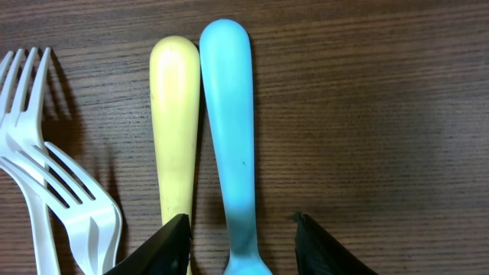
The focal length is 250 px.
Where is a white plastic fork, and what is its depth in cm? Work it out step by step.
Location: (90, 218)
Opposite edges: (30, 146), (115, 258)
Apparent span = sqrt((115 - 30)**2 + (258 - 146)**2) = 141 px
Actual span ~ 6.2 cm
Depth = focal length * actual span / apparent span = 250 * 6.2 / 141 = 11.0 cm
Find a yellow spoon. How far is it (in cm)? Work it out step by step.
Location: (173, 60)
Opposite edges: (153, 130), (196, 130)
Apparent span = 196 - 153 = 43 px
Actual span ~ 1.9 cm
Depth = focal length * actual span / apparent span = 250 * 1.9 / 43 = 11.0 cm
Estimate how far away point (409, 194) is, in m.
0.12
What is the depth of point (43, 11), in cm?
11.4
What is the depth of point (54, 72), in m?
0.12
